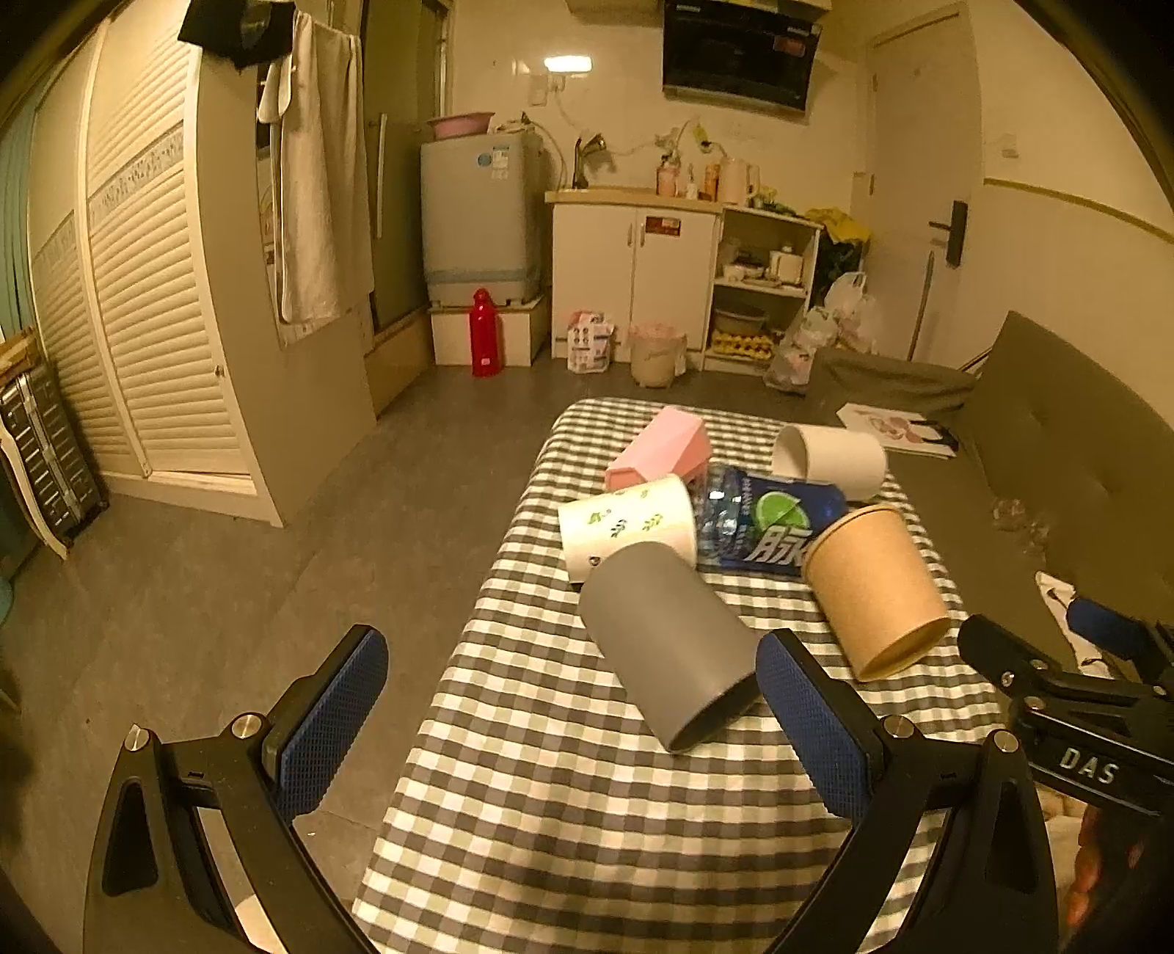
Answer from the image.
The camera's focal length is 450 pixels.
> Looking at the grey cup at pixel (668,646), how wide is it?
2.6 inches.
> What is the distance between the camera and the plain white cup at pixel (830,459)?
13.6 inches.
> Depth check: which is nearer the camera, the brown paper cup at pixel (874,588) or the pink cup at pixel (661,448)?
The brown paper cup.
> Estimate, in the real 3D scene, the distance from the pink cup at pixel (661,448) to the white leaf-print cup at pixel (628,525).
4.1 inches.
